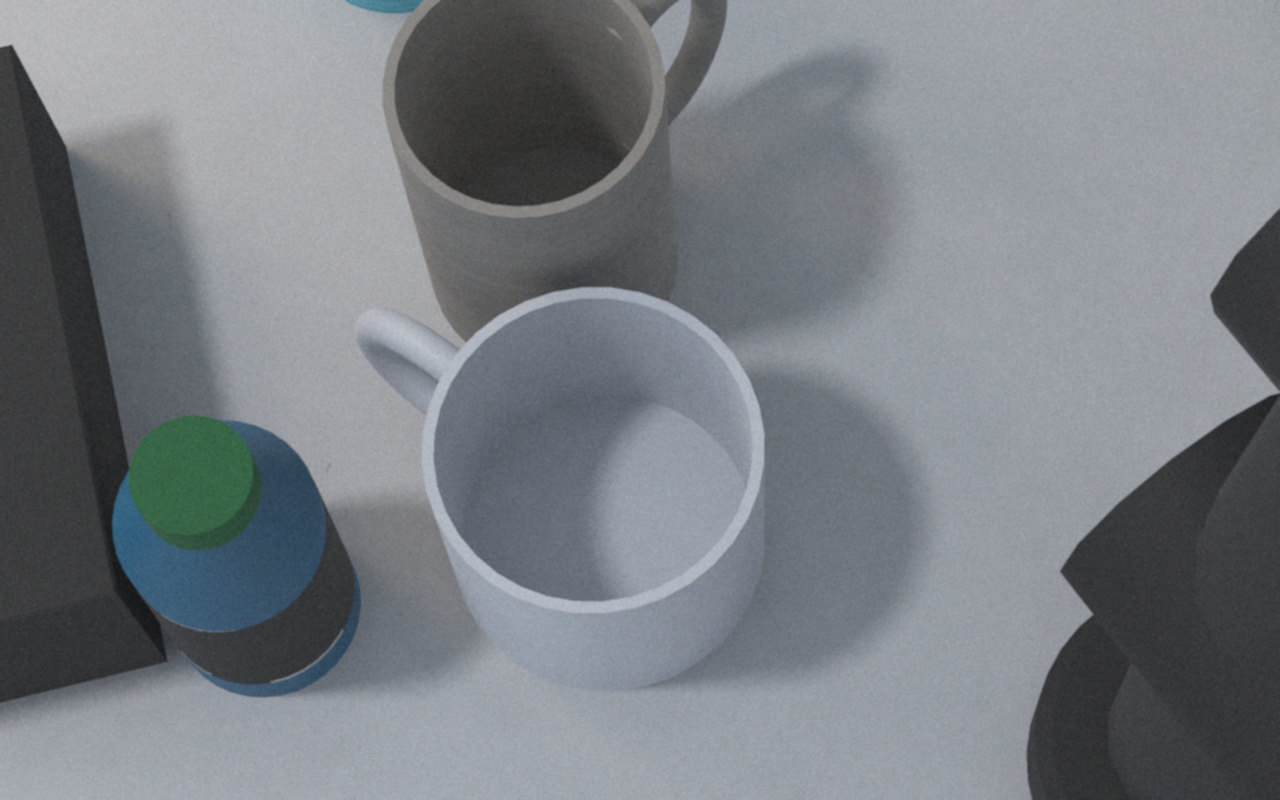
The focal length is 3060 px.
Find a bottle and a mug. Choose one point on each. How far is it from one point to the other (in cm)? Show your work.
Bottle: at (237, 555), depth ≈ 74.5 cm
Mug: at (588, 479), depth ≈ 84.7 cm
Gap across the image ≈ 8.5 cm
Depth gap = 84.7 - 74.5 = 10.2 cm
Straight-line distance = √(gap across the image² + depth gap²) = √(8.5² + 10.2²) = 13.3 cm
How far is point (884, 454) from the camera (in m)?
0.850
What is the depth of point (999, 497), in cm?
84.4
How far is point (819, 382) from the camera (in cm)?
85.8
